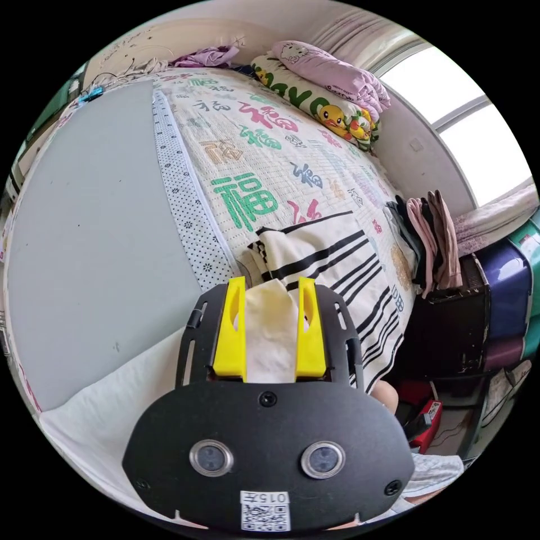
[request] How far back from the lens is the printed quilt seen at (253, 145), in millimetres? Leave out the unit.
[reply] 291
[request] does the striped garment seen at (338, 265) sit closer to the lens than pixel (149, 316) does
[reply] no
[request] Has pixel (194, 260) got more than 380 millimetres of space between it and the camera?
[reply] no
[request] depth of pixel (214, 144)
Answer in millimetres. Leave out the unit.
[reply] 246
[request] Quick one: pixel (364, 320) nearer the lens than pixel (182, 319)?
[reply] no
